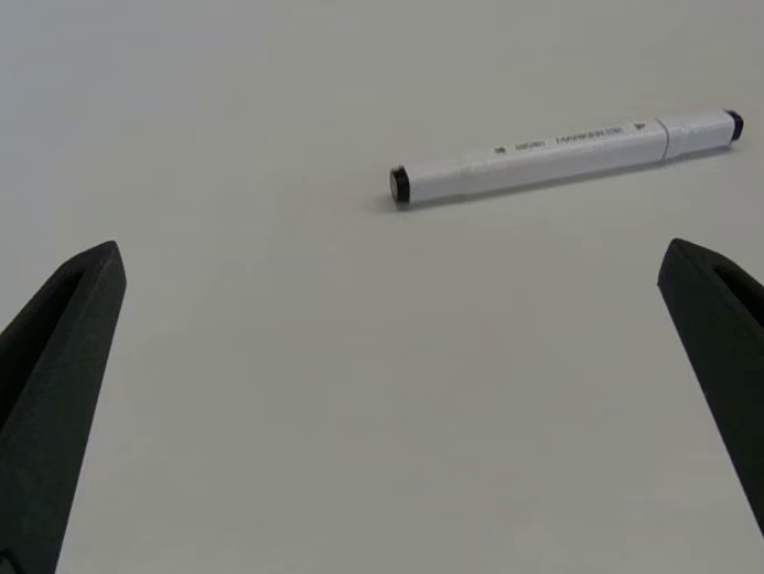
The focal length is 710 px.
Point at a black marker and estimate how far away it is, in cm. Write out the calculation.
Pixel: (566, 155)
Edge pixels: (390, 189), (744, 125)
Size in pixels = √((744 - 390)² + (189 - 125)²) = 360 px
Real size ≈ 15.6 cm
Distance = focal length × real size / size in pixels = 710 × 15.6 / 360 = 30.8 cm
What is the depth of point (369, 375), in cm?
22.9
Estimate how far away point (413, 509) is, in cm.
19.4
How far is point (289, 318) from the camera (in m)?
0.252
